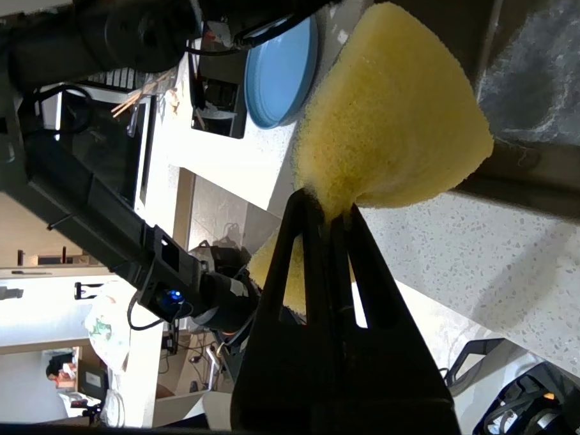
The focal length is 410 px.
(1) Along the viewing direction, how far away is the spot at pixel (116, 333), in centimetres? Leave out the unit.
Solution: 155.0
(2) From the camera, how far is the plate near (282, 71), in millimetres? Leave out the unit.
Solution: 678
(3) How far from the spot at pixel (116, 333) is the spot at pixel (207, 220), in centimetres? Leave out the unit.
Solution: 179.9
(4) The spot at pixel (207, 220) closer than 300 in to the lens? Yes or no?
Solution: Yes.
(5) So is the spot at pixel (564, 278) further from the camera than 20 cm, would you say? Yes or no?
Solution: Yes.
